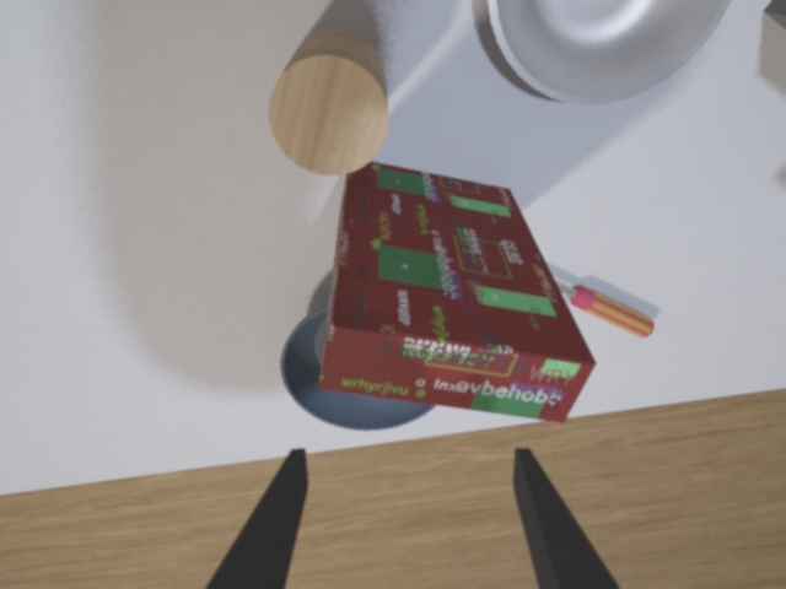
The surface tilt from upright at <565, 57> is 49°.
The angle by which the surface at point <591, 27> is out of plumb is 90°.
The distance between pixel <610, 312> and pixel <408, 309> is 18.3 cm.
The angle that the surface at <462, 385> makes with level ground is 0°.
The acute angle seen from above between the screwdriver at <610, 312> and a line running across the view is 28°.
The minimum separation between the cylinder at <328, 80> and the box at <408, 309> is 1.3 cm.
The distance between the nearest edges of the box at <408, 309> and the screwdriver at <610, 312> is 0.5 cm.
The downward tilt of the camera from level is 56°.
